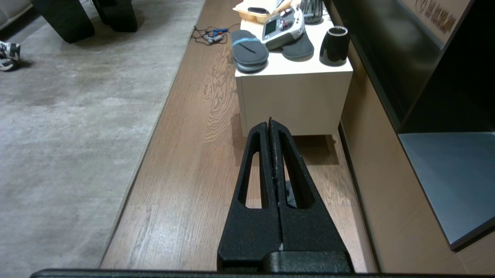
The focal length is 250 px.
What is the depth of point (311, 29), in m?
1.001
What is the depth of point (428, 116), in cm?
59.7
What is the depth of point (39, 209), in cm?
99.2
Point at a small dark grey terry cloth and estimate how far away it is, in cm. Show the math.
Location: (250, 51)
Edges: (232, 52), (267, 49)
Span in the image = sqrt((267 - 232)**2 + (52 - 49)**2) = 35 px
Actual span ~ 12.1 cm
Distance = focal length * actual span / span in the image = 250 * 12.1 / 35 = 86.4 cm
